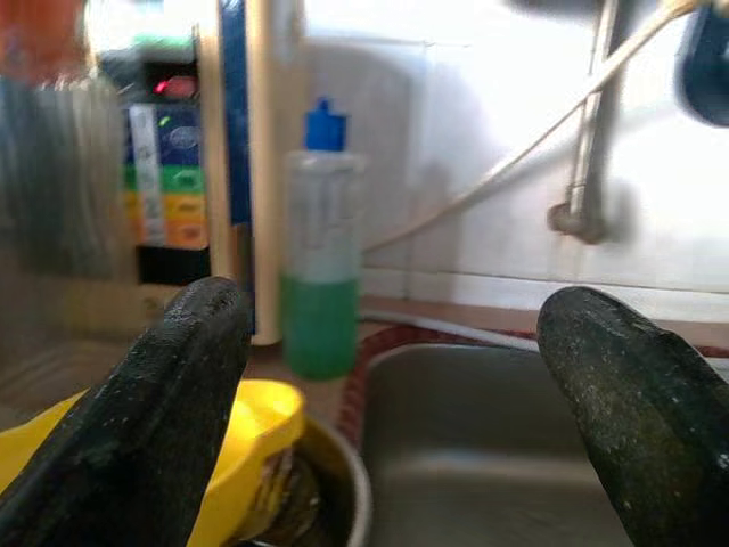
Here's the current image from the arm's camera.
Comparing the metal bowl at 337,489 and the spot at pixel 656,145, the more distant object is the spot at pixel 656,145.
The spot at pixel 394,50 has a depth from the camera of 451 millimeters.
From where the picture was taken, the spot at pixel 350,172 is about 314 millimeters away.
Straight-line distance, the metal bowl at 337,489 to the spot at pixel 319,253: 156 millimeters.
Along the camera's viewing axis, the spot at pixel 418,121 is 466 millimeters out.
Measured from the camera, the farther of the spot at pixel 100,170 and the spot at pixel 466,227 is the spot at pixel 466,227.
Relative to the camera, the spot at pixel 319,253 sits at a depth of 320 millimeters.
